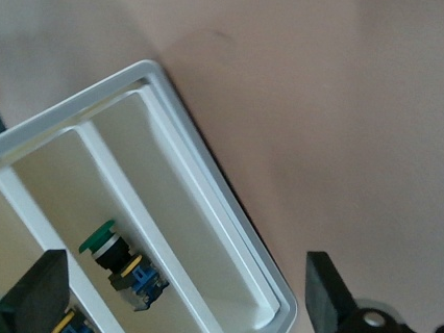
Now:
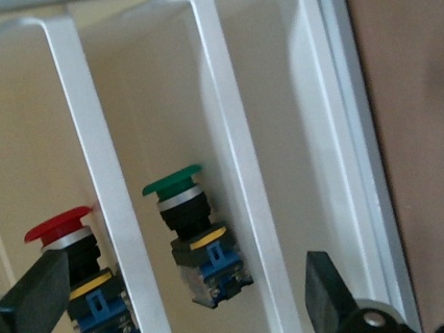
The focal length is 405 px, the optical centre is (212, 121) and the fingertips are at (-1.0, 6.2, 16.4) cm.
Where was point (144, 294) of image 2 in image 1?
[101, 315]
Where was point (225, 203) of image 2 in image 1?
[136, 239]
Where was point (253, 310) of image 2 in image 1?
[175, 303]
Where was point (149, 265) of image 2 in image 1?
[99, 296]
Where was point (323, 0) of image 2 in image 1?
[160, 95]
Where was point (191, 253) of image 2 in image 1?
[123, 279]
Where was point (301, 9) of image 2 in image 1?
[148, 105]
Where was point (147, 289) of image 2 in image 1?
[102, 312]
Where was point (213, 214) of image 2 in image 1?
[131, 249]
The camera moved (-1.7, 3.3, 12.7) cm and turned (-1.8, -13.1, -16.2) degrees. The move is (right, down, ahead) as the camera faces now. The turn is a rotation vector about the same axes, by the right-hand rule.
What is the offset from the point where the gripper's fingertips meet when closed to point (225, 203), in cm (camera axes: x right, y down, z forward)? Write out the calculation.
Match in image 1: (136, 239)
Lens distortion: small
Without the rotation = (136, 239) rotated by (1.8, 13.1, 16.2) degrees = (201, 211)
Disparity in x = 201 - 225 = -24 px
Pixels from centre = 201 - 212 = -11 px
Depth = (focal length · move right - pixels from centre · move ahead) / disparity = (405 · (-1.7) - (-11) · 12.7) / (-24) = (-688.5 - (-139.7)) / (-24) = -548.8 / (-24) = 22.9 cm
Right of the camera = (x - centre x) · depth / focal length = (225 - 212) · 22.9 / 405 = 0.7 cm
Down from the camera = (y - centre y) · depth / focal length = (203 - 121) · 22.9 / 405 = 4.6 cm
From the fingertips = (right, down, depth) - fingertips = (0.7, 4.6, 22.9) - (-1.0, 6.2, 16.4) = (1.7, -1.6, 6.5) cm
Between the fingers? no
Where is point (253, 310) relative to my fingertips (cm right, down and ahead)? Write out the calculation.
Match in image 1: (175, 303)
Lens distortion: small
Without the rotation = (175, 303) rotated by (1.8, 13.1, 16.2) degrees = (220, 282)
Disparity in x = 220 - 253 = -33 px
Pixels from centre = 220 - 212 = 8 px
Depth = (focal length · move right - pixels from centre · move ahead) / disparity = (405 · (-1.7) - 8 · 12.7) / (-33) = (-688.5 - 101.6) / (-33) = -790.1 / (-33) = 23.9 cm
Right of the camera = (x - centre x) · depth / focal length = (253 - 212) · 23.9 / 405 = 2.4 cm
Down from the camera = (y - centre y) · depth / focal length = (310 - 121) · 23.9 / 405 = 11.2 cm
From the fingertips = (right, down, depth) - fingertips = (2.4, 11.2, 23.9) - (-1.0, 6.2, 16.4) = (3.4, 5.0, 7.5) cm
Between the fingers? no
